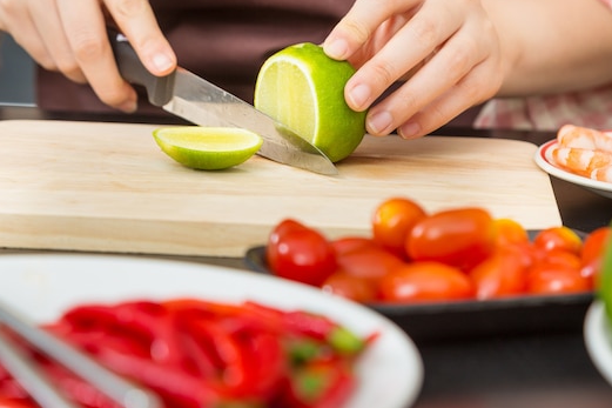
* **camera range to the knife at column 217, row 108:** 83.0 cm.
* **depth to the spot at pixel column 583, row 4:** 97.4 cm.
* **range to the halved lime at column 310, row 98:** 79.9 cm.
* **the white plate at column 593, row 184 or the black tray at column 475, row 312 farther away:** The white plate.
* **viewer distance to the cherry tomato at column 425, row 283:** 57.1 cm.
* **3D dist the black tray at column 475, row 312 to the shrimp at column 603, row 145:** 26.9 cm.
